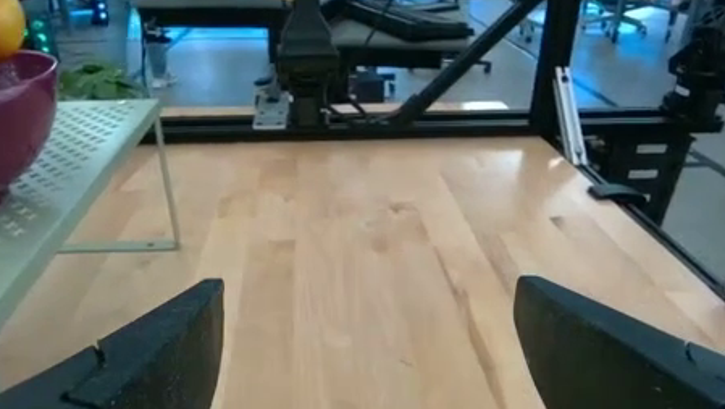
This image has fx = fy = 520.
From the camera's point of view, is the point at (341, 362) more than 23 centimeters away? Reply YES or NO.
YES.
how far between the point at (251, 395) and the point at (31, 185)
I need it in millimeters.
Around 198 millimeters.
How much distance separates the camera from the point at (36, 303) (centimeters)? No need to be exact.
Its depth is about 44 centimeters.
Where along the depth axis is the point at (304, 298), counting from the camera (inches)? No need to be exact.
18 inches or so.
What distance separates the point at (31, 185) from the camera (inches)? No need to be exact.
12 inches or so.
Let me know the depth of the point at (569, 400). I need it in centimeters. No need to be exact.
The depth is 9 centimeters.
